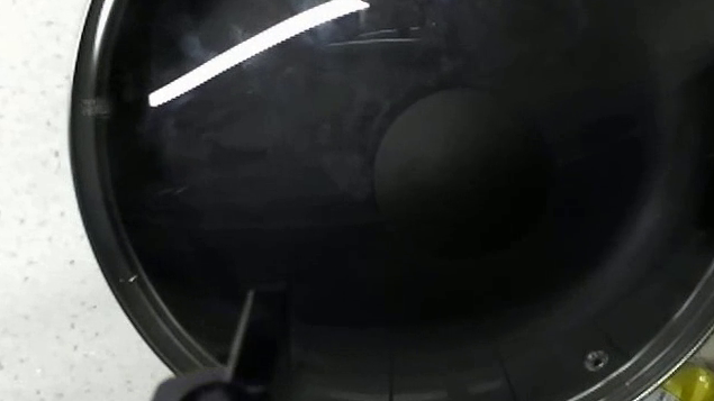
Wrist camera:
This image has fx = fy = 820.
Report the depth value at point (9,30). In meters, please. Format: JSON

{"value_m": 0.360}

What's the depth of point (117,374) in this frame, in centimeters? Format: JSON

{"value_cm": 40.0}

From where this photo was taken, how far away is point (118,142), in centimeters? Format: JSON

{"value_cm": 32.4}

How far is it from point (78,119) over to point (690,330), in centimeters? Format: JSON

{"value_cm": 26.3}

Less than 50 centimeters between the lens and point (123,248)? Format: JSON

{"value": true}

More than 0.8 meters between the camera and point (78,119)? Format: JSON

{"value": false}

